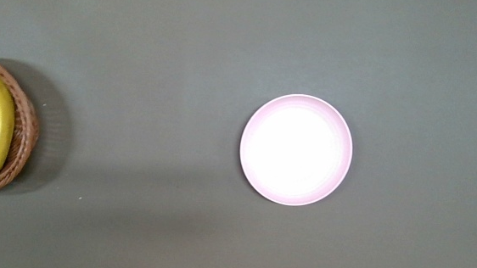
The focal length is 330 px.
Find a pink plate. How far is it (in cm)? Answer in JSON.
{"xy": [295, 144], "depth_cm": 59.1}
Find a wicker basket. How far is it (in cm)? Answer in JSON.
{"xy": [25, 128], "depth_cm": 54.8}
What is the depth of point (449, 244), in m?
0.616
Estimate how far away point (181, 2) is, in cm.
56.6
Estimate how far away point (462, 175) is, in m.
0.594
